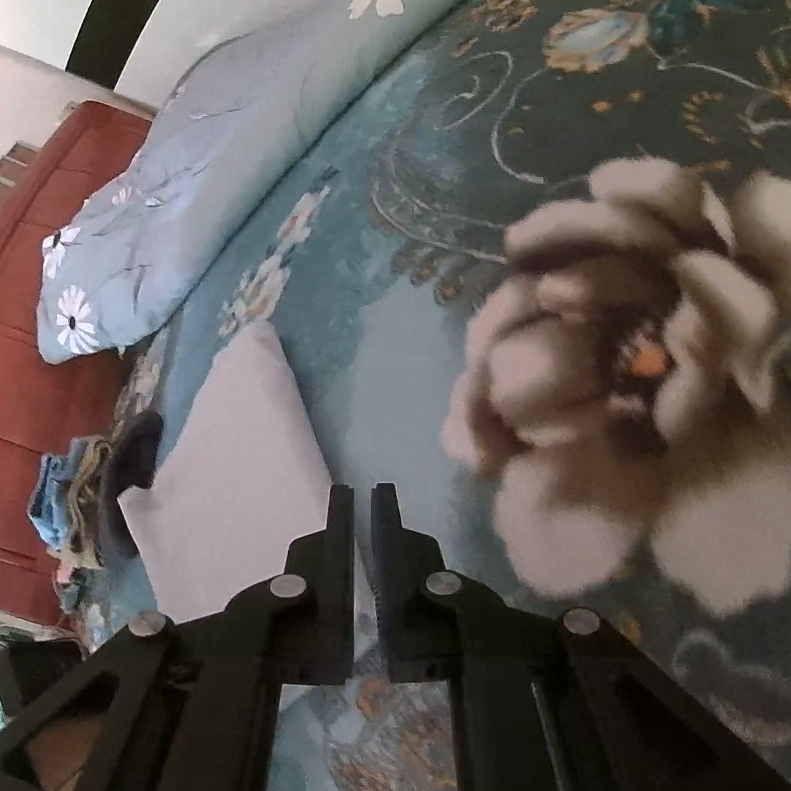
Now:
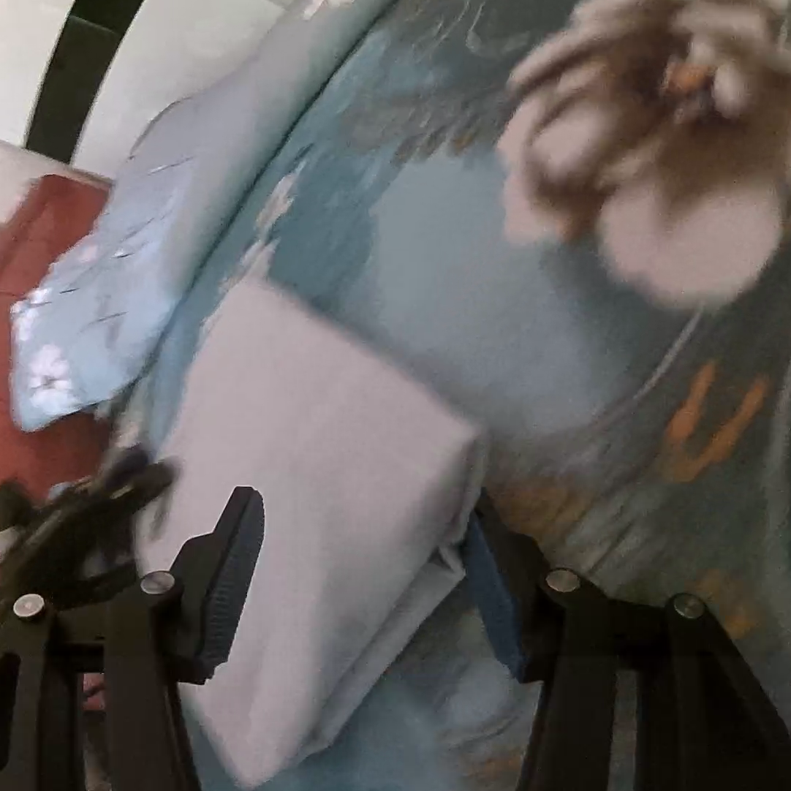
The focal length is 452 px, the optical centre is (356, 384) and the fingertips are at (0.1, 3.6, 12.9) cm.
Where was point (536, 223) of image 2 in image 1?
[466, 437]
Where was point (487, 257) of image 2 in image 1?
[427, 444]
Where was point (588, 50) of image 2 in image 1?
[586, 248]
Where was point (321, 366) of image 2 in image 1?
[289, 497]
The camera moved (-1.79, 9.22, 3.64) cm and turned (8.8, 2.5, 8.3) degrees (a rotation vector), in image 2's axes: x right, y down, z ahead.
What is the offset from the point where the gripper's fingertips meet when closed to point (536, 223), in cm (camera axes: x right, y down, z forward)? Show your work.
In image 1: (466, 437)
Lens distortion: large, but it has little effect on this depth
With the camera's turn undone = (466, 437) rotated by (-8.8, -2.5, -8.3) degrees = (460, 493)
Shift in y = 493 - 223 = 270 px
Pixels from centre = 493 - 384 = 109 px
Depth = (focal length · move down - pixels from centre · move ahead) / shift = (452 · 9.22 - 109 · 3.64) / 270 = (4167.44 - 396.76) / 270 = 3770.68 / 270 = 14.0 cm
Right of the camera ≈ 6.2 cm
Down from the camera ≈ -5.5 cm
From the fingertips = (right, down, depth) - fingertips = (6.2, -5.5, 14.0) - (0.1, 3.6, 12.9) = (6.1, -9.1, 1.1) cm
Would the fingertips close on that exact spot? no
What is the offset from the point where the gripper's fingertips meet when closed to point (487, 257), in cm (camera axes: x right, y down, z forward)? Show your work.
In image 1: (427, 444)
Lens distortion: small
With the camera's turn undone = (427, 444) rotated by (-8.8, -2.5, -8.3) degrees = (422, 506)
Shift in y = 506 - 257 = 249 px
Pixels from centre = 506 - 384 = 122 px
Depth = (focal length · move down - pixels from centre · move ahead) / shift = (452 · 9.22 - 122 · 3.64) / 249 = (4167.44 - 444.08) / 249 = 3723.36 / 249 = 15.0 cm
Right of the camera ≈ 4.6 cm
Down from the camera ≈ -4.4 cm
From the fingertips = (right, down, depth) - fingertips = (4.6, -4.4, 15.0) - (0.1, 3.6, 12.9) = (4.5, -8.0, 2.1) cm
Would the fingertips close on that exact spot? no
